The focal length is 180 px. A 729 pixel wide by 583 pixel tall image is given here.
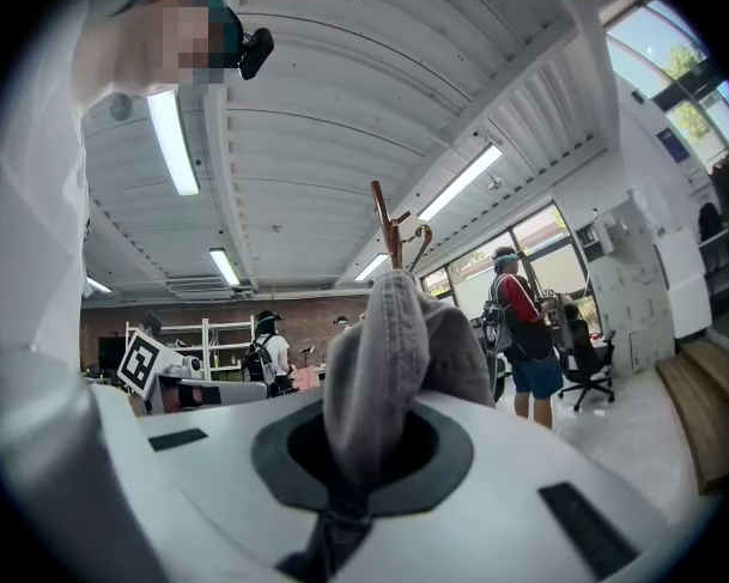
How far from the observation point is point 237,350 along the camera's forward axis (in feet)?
10.96

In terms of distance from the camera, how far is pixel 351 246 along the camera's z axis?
10.875 ft

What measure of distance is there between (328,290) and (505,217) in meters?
4.18

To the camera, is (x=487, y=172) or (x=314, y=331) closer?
(x=487, y=172)

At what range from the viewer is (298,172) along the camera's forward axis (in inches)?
64.44

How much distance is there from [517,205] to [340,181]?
2.79 meters

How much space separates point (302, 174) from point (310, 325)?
3604 millimetres

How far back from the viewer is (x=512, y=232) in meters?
2.62

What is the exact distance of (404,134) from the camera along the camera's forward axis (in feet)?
4.57

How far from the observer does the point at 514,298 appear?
0.99 metres

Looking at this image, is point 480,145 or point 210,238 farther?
point 210,238

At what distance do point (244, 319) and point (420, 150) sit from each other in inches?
186.68

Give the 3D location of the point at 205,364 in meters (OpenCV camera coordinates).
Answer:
(-3.060, 1.394, 2.678)

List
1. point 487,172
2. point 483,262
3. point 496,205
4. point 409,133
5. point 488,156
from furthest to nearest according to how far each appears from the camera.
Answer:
point 483,262 → point 496,205 → point 487,172 → point 409,133 → point 488,156

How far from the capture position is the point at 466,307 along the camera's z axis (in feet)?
12.06

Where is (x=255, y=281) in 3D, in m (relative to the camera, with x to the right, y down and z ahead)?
(-2.425, -0.215, 3.682)

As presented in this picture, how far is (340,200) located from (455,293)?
3.24 m

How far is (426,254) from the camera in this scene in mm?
4288

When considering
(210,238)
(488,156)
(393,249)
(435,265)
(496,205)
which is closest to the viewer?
(393,249)

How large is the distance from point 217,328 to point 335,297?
3023 mm

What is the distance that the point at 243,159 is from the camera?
1310 mm

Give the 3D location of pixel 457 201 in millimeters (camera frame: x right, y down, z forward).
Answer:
(1442, -1397, 2447)

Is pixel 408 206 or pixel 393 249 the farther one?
pixel 408 206
